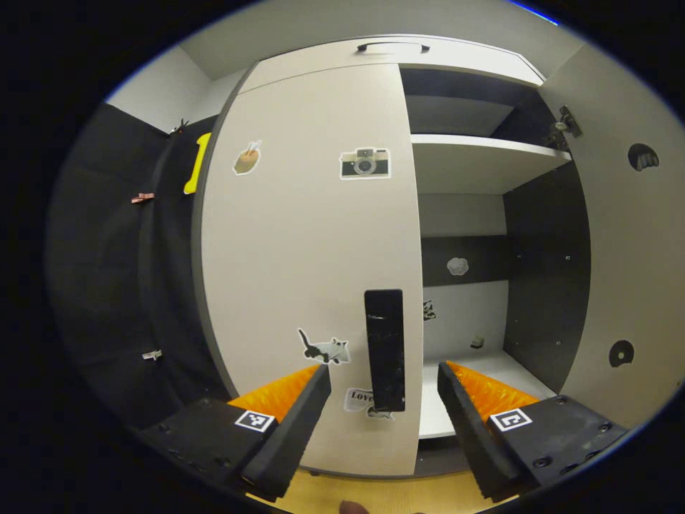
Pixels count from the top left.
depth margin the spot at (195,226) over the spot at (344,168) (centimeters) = 3.7
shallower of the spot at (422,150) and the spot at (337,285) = spot at (337,285)
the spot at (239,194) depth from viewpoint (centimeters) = 24.0
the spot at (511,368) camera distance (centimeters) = 35.3
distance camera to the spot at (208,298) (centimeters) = 25.0
